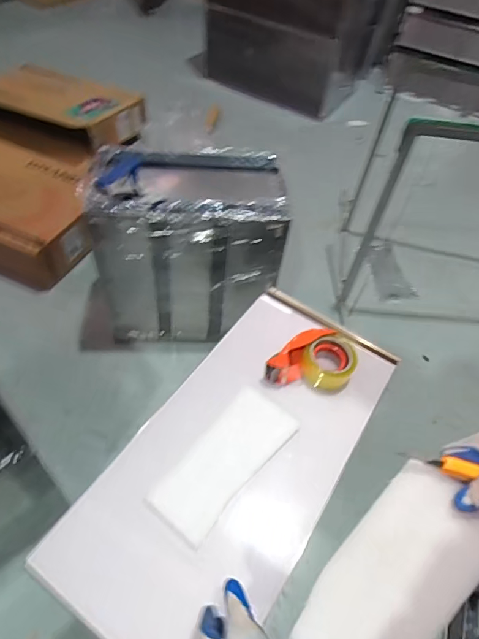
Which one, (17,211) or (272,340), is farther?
(17,211)

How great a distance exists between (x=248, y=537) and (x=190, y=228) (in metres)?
0.780

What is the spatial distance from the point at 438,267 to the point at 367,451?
999 mm

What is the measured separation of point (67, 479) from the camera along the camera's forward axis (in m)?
1.216

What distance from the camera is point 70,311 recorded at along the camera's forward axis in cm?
158.4

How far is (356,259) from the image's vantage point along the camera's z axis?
1.927m

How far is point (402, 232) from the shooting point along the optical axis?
2.096 meters

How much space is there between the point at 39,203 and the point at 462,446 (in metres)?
1.498

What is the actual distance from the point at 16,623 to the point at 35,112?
195.2 cm

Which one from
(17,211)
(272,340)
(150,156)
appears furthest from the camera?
(17,211)

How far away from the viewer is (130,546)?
2.195 ft

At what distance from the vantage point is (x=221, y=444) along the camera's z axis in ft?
2.593

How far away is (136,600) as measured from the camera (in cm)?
62.4

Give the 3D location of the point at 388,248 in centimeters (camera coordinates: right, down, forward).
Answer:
(69.8, -33.3, 200.2)

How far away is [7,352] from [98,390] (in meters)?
0.304

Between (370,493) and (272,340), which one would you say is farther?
(370,493)

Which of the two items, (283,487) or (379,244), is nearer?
(283,487)

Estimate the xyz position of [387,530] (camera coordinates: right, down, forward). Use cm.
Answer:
(18.1, 25.9, 52.2)

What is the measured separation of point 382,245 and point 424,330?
470mm

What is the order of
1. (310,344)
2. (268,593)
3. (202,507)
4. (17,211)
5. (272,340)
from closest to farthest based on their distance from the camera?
(268,593)
(202,507)
(310,344)
(272,340)
(17,211)

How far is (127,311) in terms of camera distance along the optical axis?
142.5cm

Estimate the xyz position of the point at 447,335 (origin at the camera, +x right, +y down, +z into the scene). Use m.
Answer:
(0.852, 0.066, 1.745)

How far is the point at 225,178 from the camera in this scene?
134.4 centimetres
